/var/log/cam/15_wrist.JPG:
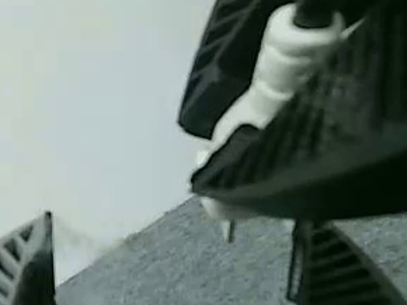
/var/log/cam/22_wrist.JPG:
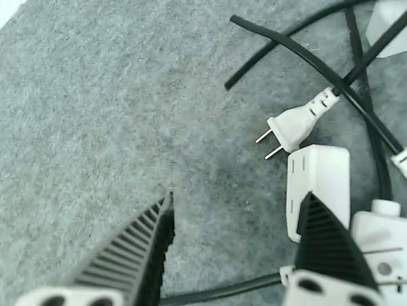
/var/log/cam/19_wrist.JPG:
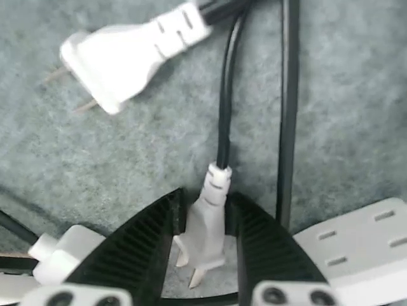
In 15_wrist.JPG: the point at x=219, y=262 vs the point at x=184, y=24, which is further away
The point at x=184, y=24 is the farther one.

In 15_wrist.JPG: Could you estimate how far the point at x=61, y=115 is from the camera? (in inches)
19.2 inches from the camera.

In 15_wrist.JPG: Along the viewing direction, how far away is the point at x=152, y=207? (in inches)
The camera is 21.2 inches from the point at x=152, y=207.

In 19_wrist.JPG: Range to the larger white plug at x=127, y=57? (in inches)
The camera is 3.2 inches from the larger white plug at x=127, y=57.

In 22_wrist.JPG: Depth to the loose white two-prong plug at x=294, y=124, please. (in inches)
The loose white two-prong plug at x=294, y=124 sits about 6.1 inches away.

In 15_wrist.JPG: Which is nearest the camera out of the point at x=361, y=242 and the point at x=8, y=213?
The point at x=361, y=242 is closest.

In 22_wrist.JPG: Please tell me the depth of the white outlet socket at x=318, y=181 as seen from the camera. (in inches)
I'd estimate 5.2 inches.

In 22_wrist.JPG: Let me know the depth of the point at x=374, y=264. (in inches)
That's 4.9 inches.

